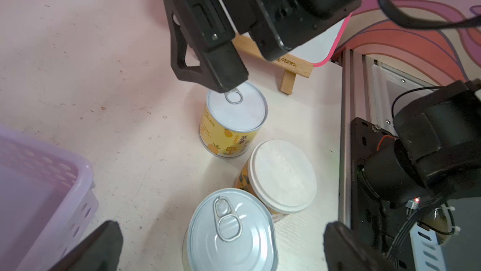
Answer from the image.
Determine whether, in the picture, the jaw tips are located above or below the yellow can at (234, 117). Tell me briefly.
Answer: The jaw tips appear below the yellow can at (234, 117) in the picture.
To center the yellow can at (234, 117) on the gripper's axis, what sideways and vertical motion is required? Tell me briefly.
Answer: It's 1.4 cm to the right and 2.4 cm down.
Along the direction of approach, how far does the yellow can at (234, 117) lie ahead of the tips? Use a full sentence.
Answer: In the gripper's forward direction, the gap from the tips to the yellow can at (234, 117) measures 14.6 cm.
